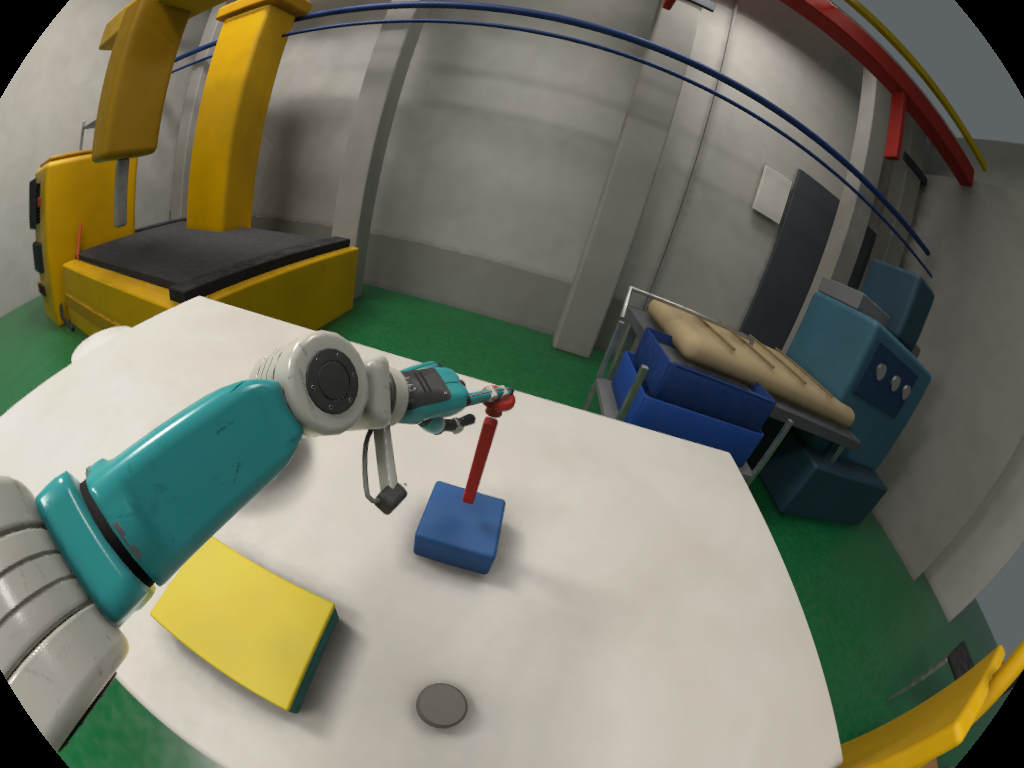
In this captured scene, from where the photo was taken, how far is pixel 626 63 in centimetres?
214.2

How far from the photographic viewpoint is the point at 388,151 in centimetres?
278.1

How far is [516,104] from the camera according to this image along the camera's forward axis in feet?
8.146

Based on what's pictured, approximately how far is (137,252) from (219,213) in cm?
84.0

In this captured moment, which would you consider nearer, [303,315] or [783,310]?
[303,315]

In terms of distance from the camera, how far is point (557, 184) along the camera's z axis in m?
2.816

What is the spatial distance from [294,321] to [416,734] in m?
2.352

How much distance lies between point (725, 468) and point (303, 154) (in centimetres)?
439.9

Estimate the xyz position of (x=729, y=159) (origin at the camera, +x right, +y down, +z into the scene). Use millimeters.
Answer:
(2056, -2122, 2420)

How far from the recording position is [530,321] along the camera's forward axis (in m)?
3.441

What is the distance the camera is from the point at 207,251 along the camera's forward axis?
1.628 meters

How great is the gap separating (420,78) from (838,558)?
208.55 inches

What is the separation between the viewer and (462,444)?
24.13 inches

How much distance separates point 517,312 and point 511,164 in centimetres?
143.6

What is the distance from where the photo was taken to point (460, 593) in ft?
1.221

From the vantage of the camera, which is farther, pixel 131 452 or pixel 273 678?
pixel 273 678

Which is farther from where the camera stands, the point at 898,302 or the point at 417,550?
the point at 898,302

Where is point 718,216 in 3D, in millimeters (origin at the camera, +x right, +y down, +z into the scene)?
(1971, -1599, 2711)

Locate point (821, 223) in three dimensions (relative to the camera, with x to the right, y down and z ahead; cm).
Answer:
(325.0, -168.5, 242.1)

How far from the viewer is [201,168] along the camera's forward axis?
71.46 inches

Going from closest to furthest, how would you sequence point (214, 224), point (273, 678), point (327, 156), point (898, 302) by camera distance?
point (273, 678)
point (898, 302)
point (214, 224)
point (327, 156)

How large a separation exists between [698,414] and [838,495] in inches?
68.17

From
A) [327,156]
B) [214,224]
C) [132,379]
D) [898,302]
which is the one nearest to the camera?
[132,379]
